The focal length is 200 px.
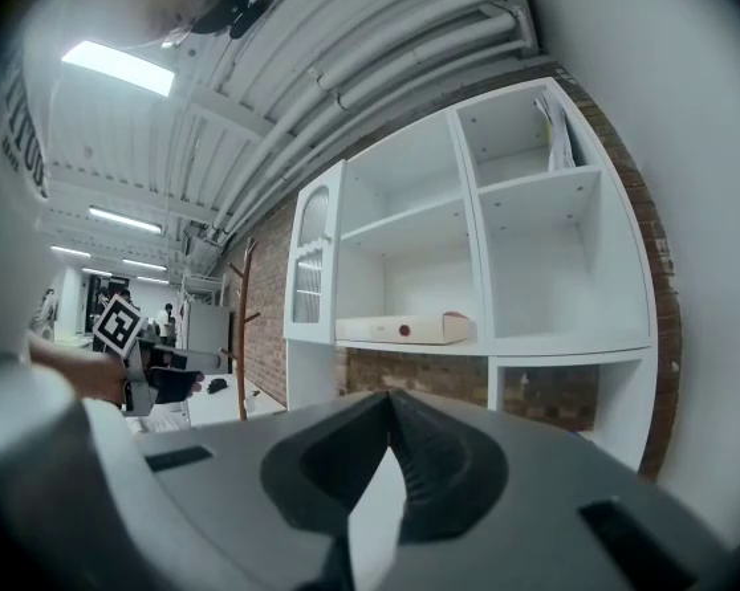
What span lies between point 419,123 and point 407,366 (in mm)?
835

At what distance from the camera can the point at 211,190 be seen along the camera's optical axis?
6.815 feet

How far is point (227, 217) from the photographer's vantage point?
214.9 cm

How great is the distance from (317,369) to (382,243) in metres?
0.594

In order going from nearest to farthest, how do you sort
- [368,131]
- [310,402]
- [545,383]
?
[545,383]
[310,402]
[368,131]

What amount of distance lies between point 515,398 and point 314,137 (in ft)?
5.995

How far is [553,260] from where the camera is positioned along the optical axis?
41.6 cm

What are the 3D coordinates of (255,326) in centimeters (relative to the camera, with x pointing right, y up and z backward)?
(-109.4, -29.7, -178.3)

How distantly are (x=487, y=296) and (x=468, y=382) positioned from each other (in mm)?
411

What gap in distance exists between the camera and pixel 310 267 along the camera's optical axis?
0.677 meters

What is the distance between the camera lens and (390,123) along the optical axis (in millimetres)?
1012

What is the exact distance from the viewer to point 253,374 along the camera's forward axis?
172.6cm

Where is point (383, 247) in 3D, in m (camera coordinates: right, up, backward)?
(0.046, 0.162, -0.656)

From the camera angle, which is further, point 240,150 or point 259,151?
point 240,150

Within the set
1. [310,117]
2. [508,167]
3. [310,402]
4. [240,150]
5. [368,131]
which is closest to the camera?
[508,167]

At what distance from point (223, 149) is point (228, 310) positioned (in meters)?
1.820

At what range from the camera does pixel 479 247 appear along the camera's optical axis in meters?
0.343

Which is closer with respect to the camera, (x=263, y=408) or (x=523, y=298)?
(x=523, y=298)

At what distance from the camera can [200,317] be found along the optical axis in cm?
197.9

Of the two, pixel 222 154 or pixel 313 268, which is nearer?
pixel 313 268

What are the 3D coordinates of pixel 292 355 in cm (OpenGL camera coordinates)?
(-30.5, -23.6, -75.1)

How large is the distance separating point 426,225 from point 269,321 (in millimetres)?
1510

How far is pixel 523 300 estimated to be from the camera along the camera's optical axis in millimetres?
465
